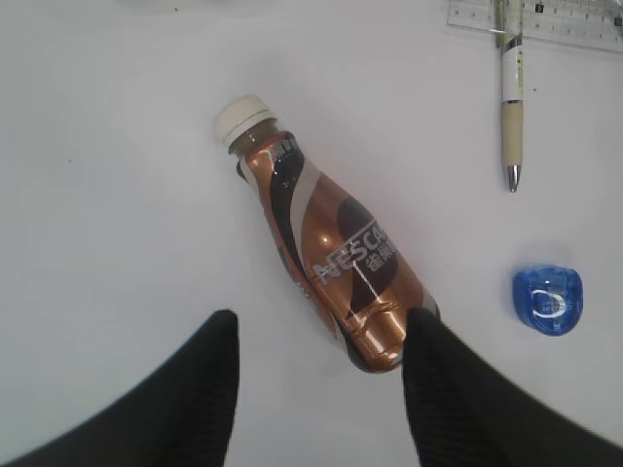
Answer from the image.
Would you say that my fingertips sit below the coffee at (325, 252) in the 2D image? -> yes
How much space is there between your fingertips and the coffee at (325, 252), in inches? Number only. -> 4.9
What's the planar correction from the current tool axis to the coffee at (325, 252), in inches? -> right by 0.1, down by 1.2
